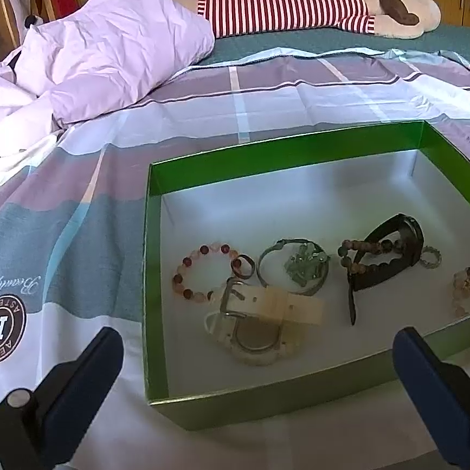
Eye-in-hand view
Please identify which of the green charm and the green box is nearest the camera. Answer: the green box
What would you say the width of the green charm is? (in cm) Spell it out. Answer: three centimetres
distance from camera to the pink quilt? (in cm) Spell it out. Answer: forty-nine centimetres
